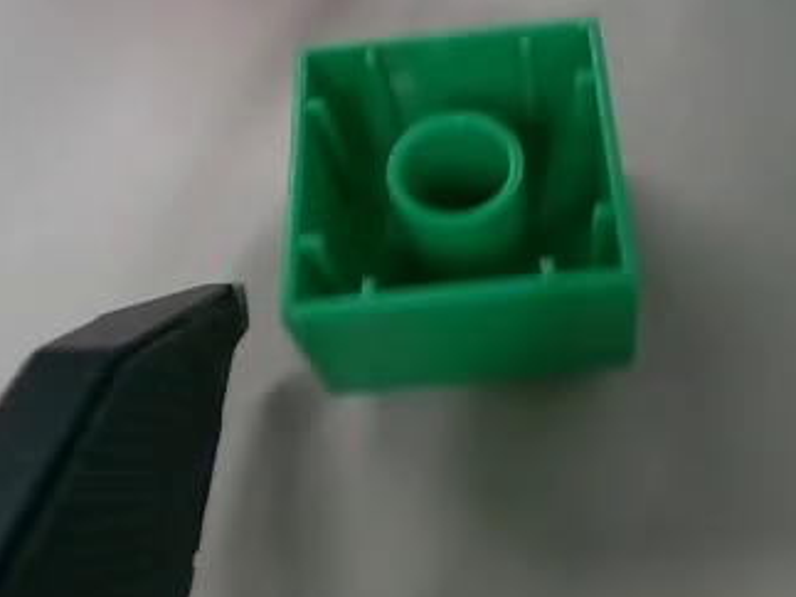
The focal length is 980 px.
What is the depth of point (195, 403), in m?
0.086
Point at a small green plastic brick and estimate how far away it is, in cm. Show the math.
Position in the image: (457, 235)
Edges: (433, 38), (470, 383)
Size in pixels = sqrt((470 - 433)^2 + (383 - 38)^2) = 347 px
True size: about 3.8 cm
Distance from the camera = focal length * true size / size in pixels = 980 * 3.8 / 347 = 10.7 cm
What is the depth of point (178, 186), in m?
0.127
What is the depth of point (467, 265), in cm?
10.4
